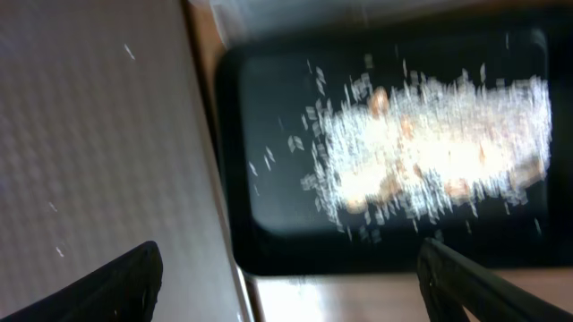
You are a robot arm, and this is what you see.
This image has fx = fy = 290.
I want to know how far the surface at (x=394, y=178) is from the surface at (x=262, y=114). Give it in cm. Say it as you would aloud.
twelve centimetres

The surface at (x=372, y=80) is how far from the camera? Give it in cm. Say it as you would aloud.
twenty-four centimetres

From where the camera sits, does the surface at (x=381, y=99) lie nearer than the surface at (x=468, y=271)?
nope

